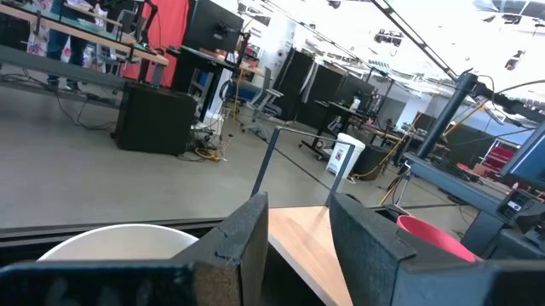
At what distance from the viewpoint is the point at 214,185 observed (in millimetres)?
2709

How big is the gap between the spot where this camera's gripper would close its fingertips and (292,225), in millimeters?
333

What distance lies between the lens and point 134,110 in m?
2.57

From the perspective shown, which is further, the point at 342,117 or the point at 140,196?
the point at 342,117

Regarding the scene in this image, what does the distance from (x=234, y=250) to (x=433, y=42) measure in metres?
6.38

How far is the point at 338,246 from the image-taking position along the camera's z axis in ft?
0.31

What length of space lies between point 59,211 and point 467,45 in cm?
614.5

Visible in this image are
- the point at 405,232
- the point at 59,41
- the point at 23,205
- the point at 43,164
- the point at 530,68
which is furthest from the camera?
the point at 530,68

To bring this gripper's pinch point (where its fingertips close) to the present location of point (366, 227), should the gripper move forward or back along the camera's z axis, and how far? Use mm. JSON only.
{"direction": "back", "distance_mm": 35}

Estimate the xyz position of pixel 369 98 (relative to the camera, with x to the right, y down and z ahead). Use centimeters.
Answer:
(185.8, -113.9, 542.8)

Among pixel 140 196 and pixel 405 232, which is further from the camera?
pixel 140 196

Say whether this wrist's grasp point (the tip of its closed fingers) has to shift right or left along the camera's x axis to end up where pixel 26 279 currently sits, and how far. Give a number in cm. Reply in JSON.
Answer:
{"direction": "left", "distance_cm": 4.3}

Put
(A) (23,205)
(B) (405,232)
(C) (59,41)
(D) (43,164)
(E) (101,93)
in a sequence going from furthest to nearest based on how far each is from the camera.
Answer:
(E) (101,93)
(C) (59,41)
(D) (43,164)
(A) (23,205)
(B) (405,232)

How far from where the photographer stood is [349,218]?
0.273ft

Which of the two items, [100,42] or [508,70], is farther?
[508,70]

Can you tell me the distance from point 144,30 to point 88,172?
1.61 metres

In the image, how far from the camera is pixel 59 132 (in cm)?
250.9

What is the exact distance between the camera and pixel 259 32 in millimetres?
5459

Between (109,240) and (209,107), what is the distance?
3694 millimetres

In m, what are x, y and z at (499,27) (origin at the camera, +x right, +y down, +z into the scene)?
(3.573, -2.045, 4.341)

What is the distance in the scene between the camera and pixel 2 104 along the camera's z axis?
8.433ft

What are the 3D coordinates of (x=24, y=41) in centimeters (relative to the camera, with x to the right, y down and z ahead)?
(-206.0, -94.4, 224.5)

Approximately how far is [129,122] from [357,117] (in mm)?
4127

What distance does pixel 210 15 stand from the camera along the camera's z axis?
3103 millimetres

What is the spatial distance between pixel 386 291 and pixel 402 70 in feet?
20.60

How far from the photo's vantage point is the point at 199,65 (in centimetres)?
341.1

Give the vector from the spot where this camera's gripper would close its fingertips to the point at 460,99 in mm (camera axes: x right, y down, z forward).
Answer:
(776, -260, 1048)
